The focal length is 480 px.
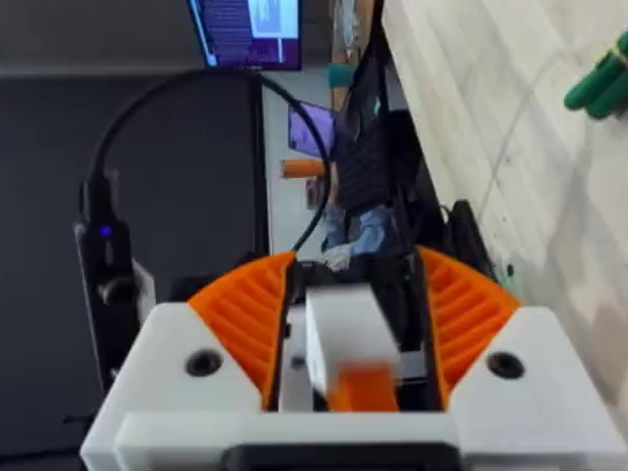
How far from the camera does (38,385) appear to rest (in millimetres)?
1518

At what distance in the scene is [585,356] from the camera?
0.951 ft

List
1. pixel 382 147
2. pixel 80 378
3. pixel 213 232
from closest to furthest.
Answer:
pixel 382 147, pixel 80 378, pixel 213 232

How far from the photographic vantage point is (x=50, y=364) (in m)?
1.533

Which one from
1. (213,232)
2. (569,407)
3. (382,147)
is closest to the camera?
(569,407)

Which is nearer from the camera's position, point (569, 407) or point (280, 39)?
point (569, 407)

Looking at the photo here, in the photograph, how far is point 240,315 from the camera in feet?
0.430

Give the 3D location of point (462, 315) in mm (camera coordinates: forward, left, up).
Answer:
(130, -41, -22)

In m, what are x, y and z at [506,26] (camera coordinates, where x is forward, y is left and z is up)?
(0.360, -0.150, 0.162)

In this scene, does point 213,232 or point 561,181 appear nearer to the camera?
point 561,181

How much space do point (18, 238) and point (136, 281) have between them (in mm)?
1593

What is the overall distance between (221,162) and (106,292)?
1.543 metres

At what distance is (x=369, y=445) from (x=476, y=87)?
398 mm

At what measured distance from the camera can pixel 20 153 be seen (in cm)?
170.9

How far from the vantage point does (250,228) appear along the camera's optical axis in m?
1.728

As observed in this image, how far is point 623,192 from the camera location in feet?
0.817

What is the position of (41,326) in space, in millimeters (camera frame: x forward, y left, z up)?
(1562, 853, -285)

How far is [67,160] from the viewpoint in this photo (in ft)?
5.616

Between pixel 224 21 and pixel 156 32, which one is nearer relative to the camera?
pixel 224 21

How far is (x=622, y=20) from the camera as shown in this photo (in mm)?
242

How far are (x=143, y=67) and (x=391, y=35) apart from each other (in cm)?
142.1

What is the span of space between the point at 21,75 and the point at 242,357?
206.2 cm

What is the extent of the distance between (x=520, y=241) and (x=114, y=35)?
5.951ft
